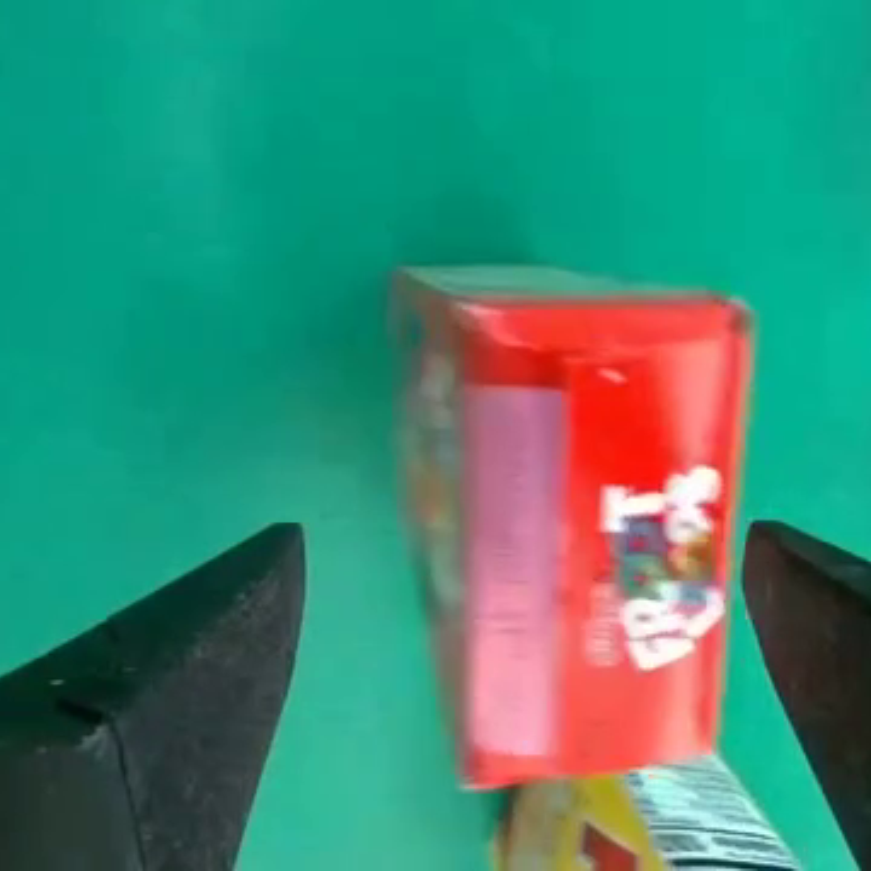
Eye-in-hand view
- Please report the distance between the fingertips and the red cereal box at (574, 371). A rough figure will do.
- Looks like 3 centimetres.
